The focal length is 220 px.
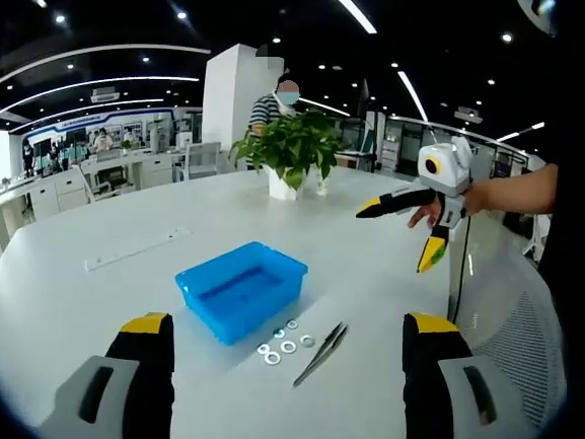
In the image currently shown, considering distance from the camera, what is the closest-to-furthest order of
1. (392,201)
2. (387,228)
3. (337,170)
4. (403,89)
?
1. (392,201)
2. (387,228)
3. (337,170)
4. (403,89)

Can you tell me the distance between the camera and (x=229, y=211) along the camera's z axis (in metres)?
0.662

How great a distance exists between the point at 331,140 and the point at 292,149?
171mm

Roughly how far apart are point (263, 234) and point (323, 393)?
1.315 feet

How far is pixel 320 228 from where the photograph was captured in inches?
23.23

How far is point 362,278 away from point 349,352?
0.579 ft

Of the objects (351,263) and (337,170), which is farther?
(337,170)

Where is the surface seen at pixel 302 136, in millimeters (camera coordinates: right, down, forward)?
(33, -265, 647)

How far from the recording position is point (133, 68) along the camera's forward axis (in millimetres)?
2695

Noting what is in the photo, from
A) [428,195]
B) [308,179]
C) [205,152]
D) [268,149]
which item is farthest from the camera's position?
[205,152]

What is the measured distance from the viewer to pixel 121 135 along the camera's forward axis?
4277mm

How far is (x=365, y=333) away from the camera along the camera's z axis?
26.1 cm

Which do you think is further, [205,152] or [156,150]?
[156,150]

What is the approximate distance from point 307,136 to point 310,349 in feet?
2.006

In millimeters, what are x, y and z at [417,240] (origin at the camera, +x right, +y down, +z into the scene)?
(366, 62, 550)

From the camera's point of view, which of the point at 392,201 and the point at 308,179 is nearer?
the point at 392,201

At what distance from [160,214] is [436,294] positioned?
767 mm

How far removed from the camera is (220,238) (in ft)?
1.609

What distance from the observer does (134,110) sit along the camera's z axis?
14.177ft

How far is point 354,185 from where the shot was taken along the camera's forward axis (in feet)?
3.871

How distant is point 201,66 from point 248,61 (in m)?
1.688

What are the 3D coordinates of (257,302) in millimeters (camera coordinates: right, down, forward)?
(-43, 101, 245)

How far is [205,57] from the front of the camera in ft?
10.160
